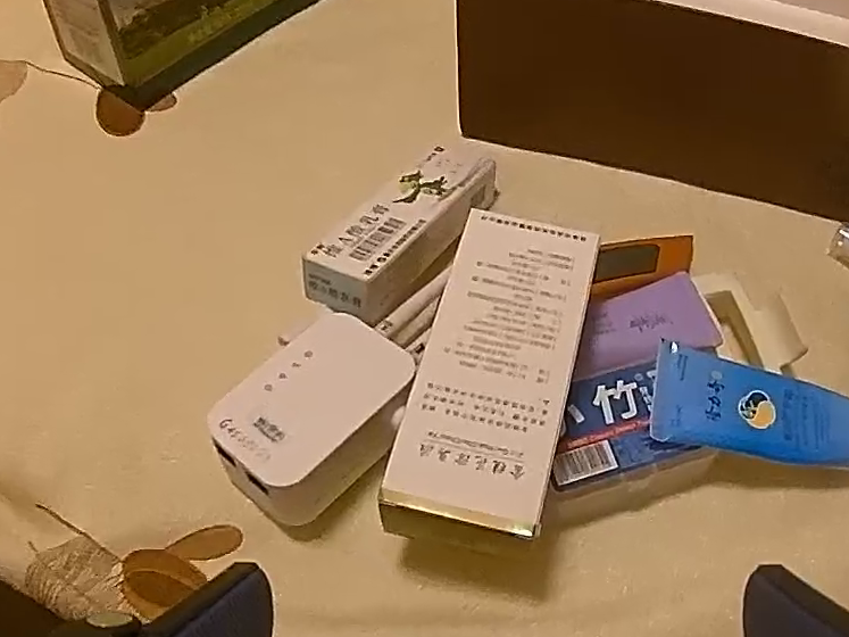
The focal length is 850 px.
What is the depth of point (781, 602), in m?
0.126
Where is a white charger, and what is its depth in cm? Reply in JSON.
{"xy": [308, 432], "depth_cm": 33.9}
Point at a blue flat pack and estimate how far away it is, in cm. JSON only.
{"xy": [615, 421], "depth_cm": 36.1}
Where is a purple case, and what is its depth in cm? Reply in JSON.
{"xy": [643, 330], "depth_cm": 39.2}
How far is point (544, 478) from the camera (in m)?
0.309
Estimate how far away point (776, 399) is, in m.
0.367
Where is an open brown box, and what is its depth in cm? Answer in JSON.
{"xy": [763, 46], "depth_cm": 39.4}
